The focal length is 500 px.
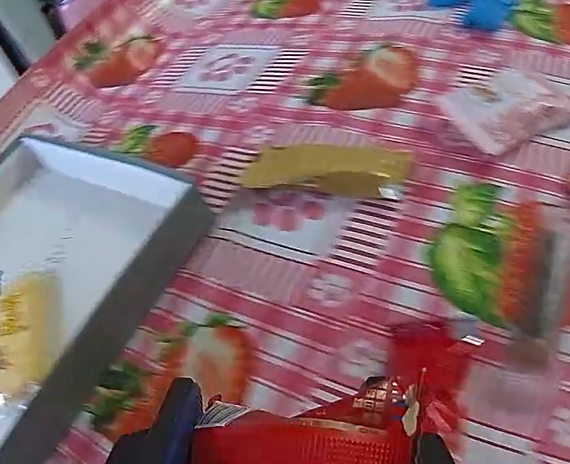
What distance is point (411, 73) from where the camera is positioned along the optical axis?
33.4cm

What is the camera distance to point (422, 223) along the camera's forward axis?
25.1 cm

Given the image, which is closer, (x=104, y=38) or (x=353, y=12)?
(x=353, y=12)

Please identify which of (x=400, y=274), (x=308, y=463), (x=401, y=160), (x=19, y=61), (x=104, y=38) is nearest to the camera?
(x=308, y=463)

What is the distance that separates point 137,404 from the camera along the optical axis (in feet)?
0.750

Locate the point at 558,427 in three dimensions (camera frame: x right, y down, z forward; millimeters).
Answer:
(111, 78, 169)

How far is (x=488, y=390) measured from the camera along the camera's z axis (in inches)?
7.44

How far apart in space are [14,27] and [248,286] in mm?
1148

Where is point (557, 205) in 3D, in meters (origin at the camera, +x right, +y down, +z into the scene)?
(0.144, -0.016, 0.235)

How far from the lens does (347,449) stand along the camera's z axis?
8.9 cm

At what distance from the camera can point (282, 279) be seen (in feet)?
0.830

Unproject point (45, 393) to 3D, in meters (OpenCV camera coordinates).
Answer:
(-0.113, 0.075, 0.208)

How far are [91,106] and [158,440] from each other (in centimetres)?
40.4

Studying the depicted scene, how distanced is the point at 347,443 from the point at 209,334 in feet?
0.532

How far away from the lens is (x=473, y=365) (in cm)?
19.7

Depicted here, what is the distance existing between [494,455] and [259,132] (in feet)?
0.806

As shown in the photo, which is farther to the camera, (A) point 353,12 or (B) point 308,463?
(A) point 353,12

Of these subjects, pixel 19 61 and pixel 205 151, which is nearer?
pixel 205 151

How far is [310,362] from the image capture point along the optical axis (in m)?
0.221

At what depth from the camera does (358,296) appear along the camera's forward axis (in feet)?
0.771

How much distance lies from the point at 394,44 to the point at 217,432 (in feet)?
1.106

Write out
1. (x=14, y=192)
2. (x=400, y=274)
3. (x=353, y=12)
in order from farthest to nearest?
(x=353, y=12) > (x=14, y=192) > (x=400, y=274)

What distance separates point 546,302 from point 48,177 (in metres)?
0.362
